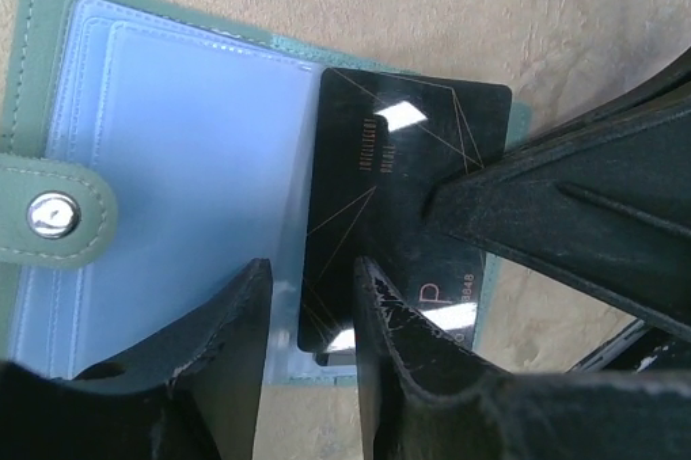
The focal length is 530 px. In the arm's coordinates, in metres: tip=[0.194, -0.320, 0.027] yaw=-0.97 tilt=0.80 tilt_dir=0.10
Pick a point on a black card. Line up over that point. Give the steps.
Black card: pixel (395, 135)
Spot straight below the gripper: (297, 260)
Offset right in the picture ≈ 0.028 m
Offset up in the picture ≈ 0.036 m
Picture right, in the arm's axes = (cos(yaw), sin(yaw)) = (cos(-0.97), sin(-0.97)) = (0.565, -0.825)
Picture up, in the arm's axes = (-sin(yaw), cos(yaw)) = (0.825, 0.565)
Move = offset right · picture right + offset up · picture up = 0.028 · (0.565, -0.825) + 0.036 · (0.825, 0.565) = (0.046, -0.003) m
New position = tip + move = (0.194, -0.320) + (0.046, -0.003) = (0.240, -0.323) m
Distance to move = √(0.046² + (-0.003)²) = 0.046 m
Lined up already (within 0.02 m)? 0.046 ≥ 0.02, so no
